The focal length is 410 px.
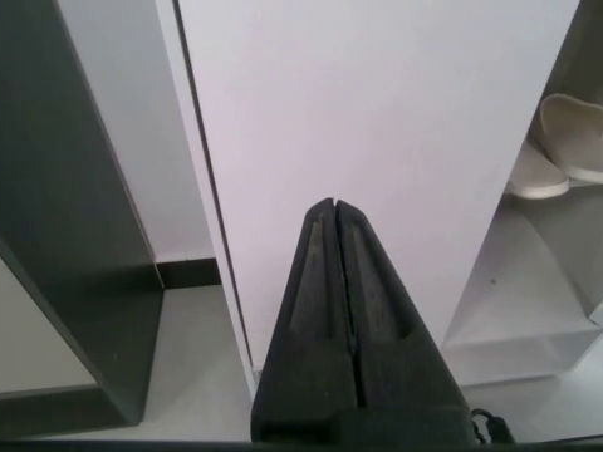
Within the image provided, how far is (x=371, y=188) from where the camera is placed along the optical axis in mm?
333

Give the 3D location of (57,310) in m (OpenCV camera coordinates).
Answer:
(-0.246, 0.086, 0.410)

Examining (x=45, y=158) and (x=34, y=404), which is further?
(x=34, y=404)

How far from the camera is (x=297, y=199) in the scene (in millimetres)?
332

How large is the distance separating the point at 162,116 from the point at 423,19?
40.7cm

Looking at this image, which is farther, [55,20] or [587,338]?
[587,338]

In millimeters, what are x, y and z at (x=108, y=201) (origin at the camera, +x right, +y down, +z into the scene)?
(-263, -33, 559)

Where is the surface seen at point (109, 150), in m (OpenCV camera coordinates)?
(-0.268, -0.106, 0.573)

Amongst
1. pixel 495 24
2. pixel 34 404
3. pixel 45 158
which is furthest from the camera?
pixel 34 404

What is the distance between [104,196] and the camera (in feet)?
1.792

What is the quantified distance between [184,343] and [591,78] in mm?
717

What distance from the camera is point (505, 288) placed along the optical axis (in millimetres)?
592

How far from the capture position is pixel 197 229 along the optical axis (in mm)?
699

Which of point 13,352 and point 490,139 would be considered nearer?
point 490,139

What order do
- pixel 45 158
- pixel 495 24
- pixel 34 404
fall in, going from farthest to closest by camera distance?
pixel 34 404 > pixel 45 158 > pixel 495 24

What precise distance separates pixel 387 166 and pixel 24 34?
0.364m

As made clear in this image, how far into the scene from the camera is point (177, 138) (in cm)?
58.2

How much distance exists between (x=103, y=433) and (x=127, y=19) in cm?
55.8

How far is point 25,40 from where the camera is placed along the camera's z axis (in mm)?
391

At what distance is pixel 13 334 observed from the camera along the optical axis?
417 mm

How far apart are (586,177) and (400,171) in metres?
0.251

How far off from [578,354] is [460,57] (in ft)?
1.776

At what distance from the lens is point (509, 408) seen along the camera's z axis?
612 millimetres
